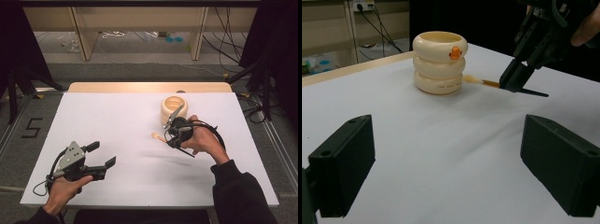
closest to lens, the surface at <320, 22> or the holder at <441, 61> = holder at <441, 61>
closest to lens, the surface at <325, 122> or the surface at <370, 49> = surface at <325, 122>
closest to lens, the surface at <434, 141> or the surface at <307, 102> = surface at <434, 141>
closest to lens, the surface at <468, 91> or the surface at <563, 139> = surface at <563, 139>
